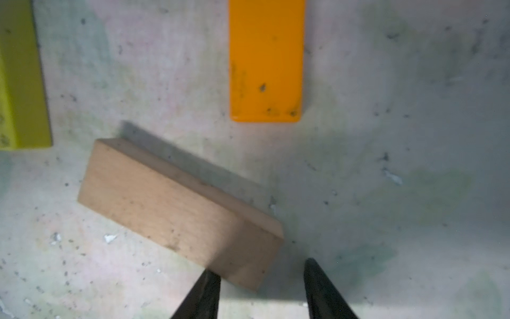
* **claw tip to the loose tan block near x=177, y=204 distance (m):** 0.053
